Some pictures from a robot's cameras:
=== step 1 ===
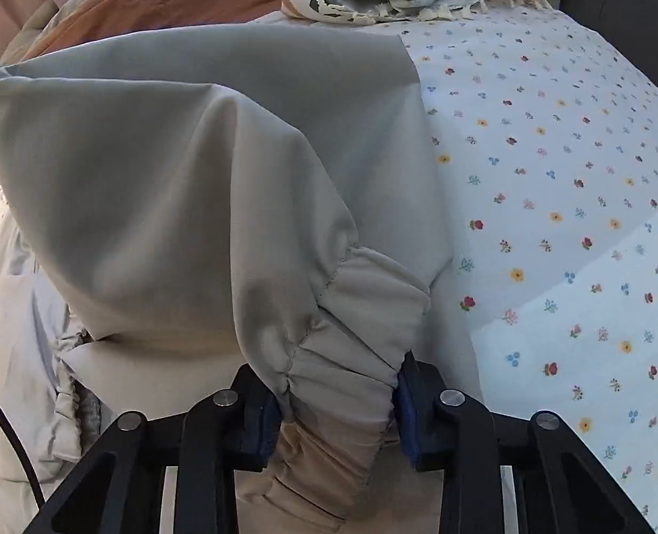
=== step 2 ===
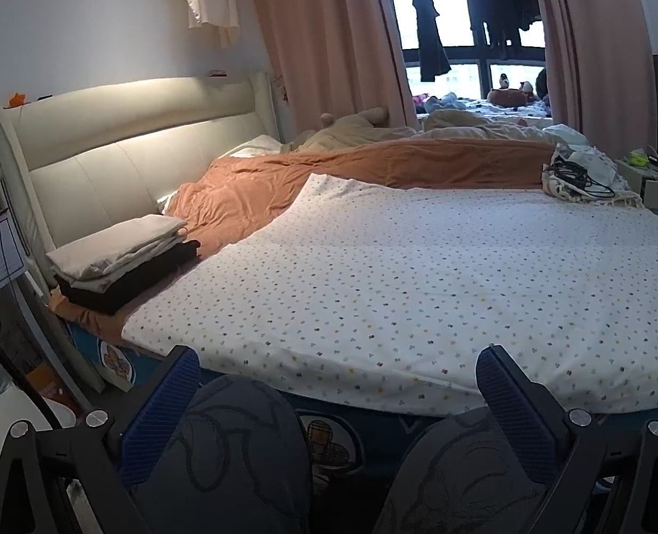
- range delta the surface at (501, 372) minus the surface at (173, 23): -127 centimeters
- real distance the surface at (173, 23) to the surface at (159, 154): 91 centimeters
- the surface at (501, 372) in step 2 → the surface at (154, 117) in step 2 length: 160 centimeters
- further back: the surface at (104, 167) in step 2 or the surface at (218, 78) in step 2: The surface at (218, 78) in step 2
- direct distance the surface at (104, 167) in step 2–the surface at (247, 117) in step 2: 106 centimeters
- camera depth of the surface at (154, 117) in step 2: 125 centimeters
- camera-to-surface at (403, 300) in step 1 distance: 10 centimeters
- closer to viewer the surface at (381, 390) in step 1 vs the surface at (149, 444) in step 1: The surface at (149, 444) in step 1
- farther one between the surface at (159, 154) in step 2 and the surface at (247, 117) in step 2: The surface at (247, 117) in step 2
